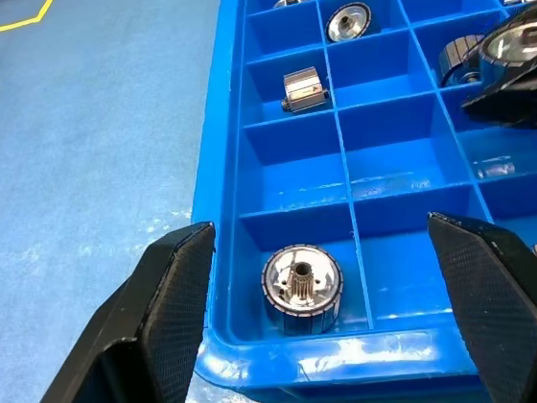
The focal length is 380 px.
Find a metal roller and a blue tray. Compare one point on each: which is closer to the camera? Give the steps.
Metal roller: pixel (300, 276), depth ≈ 16.3 cm
Blue tray: pixel (390, 158), depth ≈ 21.8 cm
Depths: 16.3 < 21.8
Closer to the camera: metal roller
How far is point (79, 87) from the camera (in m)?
0.354
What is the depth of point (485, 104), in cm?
15.0
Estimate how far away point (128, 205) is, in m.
0.256
